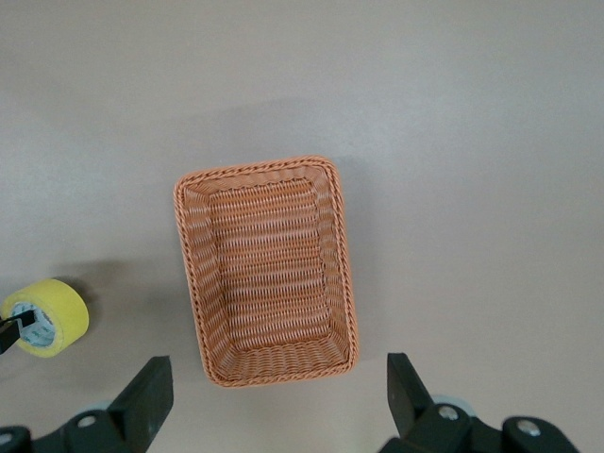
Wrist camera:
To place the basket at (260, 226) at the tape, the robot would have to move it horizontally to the left in the image.
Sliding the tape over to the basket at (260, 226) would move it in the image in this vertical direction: up.
